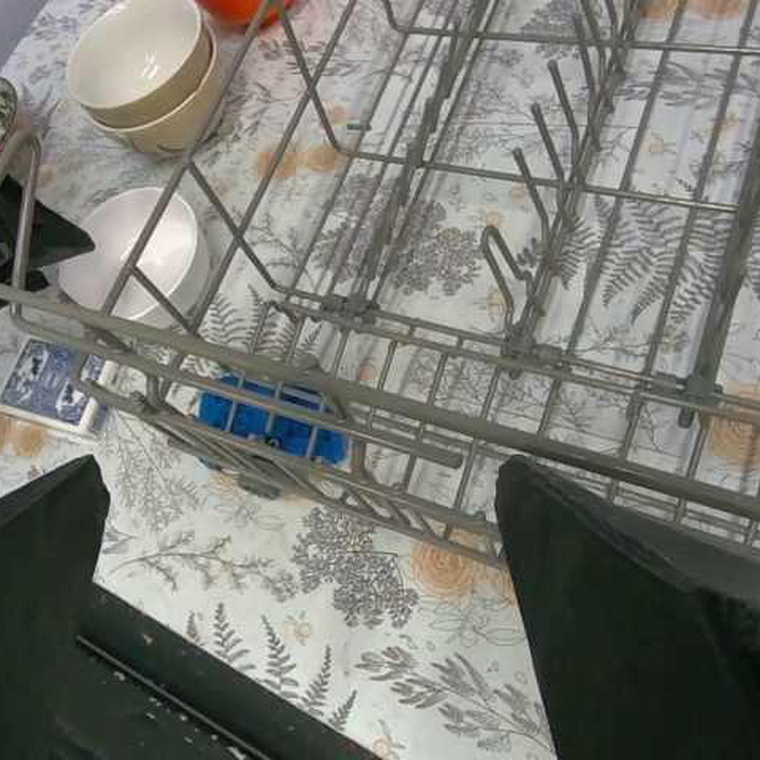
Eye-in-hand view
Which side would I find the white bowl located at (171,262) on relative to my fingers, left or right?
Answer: Left.
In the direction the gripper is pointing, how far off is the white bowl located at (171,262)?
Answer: 32.2 cm.
